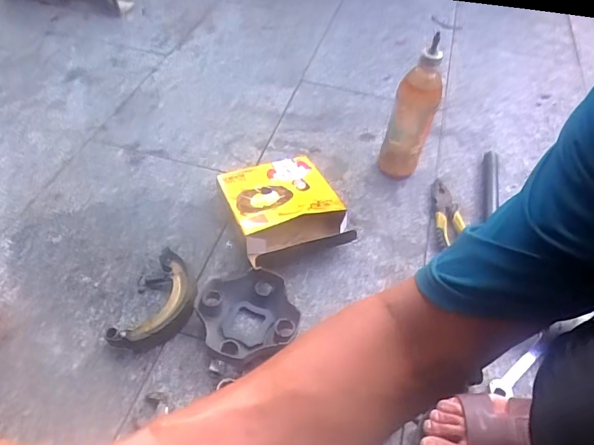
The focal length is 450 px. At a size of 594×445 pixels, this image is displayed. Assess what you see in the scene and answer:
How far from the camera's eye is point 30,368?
53.2 centimetres

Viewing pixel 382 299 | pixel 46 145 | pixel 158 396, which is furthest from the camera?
pixel 46 145

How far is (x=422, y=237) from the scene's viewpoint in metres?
0.676

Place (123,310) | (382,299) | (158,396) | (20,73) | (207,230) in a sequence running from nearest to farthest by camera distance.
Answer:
(382,299), (158,396), (123,310), (207,230), (20,73)

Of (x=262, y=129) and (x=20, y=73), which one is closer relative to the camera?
(x=262, y=129)

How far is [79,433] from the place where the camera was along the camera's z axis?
0.490 metres

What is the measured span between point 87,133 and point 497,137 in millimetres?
739

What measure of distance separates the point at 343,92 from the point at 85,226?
0.530 meters

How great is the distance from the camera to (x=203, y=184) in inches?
28.65

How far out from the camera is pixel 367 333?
29.3 cm

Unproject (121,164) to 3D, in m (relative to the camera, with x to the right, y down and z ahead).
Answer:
(-0.295, -0.098, 0.757)

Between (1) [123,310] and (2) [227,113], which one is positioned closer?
(1) [123,310]

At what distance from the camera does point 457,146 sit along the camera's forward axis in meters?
0.801

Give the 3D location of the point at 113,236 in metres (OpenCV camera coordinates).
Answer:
(-0.269, 0.021, 0.660)

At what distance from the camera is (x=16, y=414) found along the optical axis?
1.643 feet

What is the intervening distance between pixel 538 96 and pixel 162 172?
2.411ft

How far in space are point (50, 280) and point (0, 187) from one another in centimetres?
21.8

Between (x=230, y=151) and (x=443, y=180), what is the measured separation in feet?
1.173

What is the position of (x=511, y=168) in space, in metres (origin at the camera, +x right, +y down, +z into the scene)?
(0.371, -0.094, 0.779)

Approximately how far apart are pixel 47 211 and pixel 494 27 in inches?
40.23

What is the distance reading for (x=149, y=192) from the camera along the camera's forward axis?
27.93 inches

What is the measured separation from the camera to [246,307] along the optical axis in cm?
58.9

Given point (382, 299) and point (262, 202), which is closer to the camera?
point (382, 299)
